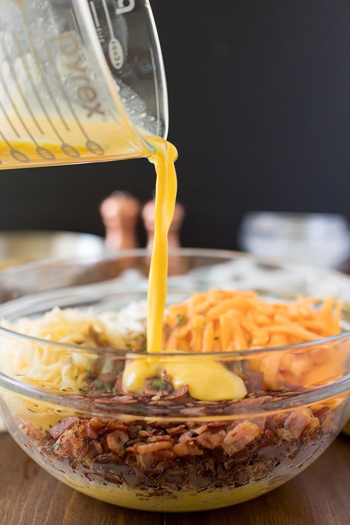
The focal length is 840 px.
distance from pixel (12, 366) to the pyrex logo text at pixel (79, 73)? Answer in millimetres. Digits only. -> 165
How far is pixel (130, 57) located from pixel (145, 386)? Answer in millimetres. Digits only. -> 206
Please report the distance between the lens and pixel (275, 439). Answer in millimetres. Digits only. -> 454
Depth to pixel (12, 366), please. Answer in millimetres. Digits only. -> 470
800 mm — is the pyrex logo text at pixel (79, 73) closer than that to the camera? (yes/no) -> Yes.
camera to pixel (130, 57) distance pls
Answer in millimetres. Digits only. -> 519
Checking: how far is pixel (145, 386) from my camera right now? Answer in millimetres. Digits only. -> 450
